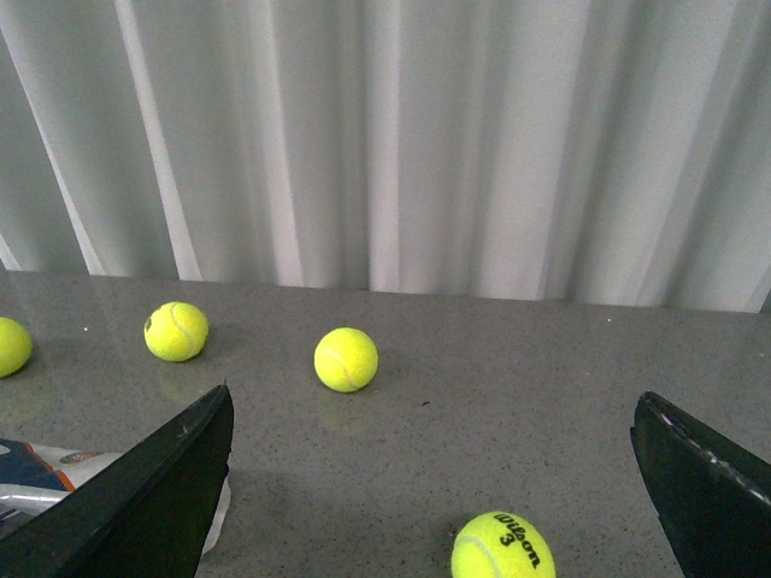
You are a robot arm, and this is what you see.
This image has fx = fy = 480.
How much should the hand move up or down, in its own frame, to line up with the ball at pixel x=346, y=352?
down: 23.0 centimeters
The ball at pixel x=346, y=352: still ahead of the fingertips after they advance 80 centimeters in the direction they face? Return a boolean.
false
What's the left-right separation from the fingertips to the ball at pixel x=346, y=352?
left: 5.0 centimeters
